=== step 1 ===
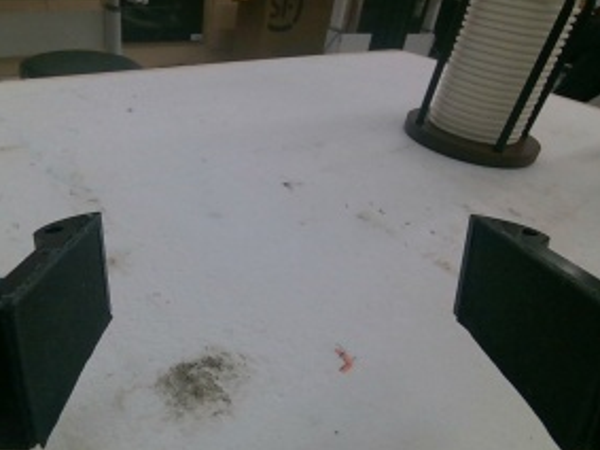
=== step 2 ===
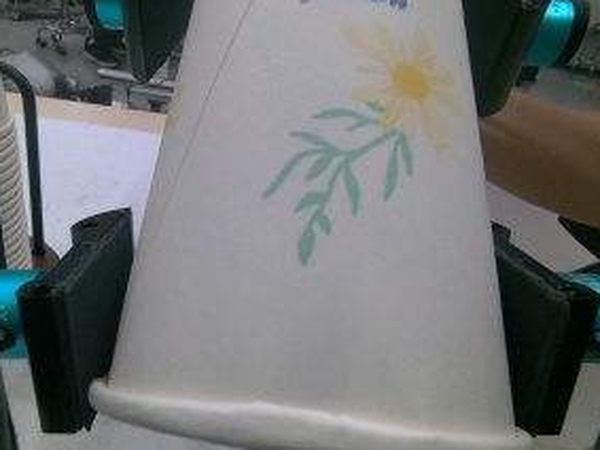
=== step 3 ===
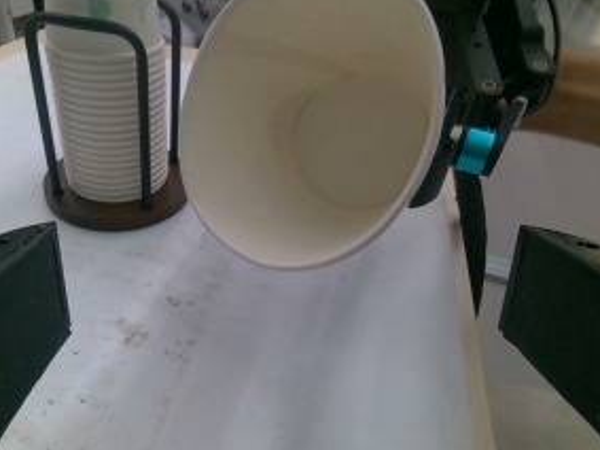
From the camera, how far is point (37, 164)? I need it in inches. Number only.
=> 13.7
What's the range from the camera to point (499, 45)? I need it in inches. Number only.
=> 7.6
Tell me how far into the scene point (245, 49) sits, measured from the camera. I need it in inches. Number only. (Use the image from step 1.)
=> 106.0
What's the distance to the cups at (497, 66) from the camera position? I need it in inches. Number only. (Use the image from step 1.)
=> 13.9
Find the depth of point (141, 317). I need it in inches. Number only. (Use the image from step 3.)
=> 9.6
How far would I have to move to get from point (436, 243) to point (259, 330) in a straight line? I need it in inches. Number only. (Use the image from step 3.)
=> 6.2
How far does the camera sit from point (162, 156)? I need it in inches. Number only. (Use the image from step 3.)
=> 12.3
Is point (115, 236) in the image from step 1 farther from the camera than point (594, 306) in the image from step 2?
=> Yep
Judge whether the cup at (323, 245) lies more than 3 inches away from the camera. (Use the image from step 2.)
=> Nope
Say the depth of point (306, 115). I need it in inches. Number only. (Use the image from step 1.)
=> 16.1
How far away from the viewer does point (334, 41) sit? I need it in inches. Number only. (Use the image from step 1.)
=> 92.9
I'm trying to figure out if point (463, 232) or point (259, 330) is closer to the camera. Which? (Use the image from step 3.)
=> point (259, 330)
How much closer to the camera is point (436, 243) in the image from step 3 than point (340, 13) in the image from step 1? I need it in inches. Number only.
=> 79.6
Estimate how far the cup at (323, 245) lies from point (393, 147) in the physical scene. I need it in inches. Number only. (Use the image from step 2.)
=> 0.7
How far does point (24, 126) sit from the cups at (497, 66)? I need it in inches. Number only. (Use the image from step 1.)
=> 13.3
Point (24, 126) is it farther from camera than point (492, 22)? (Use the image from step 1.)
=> Nope
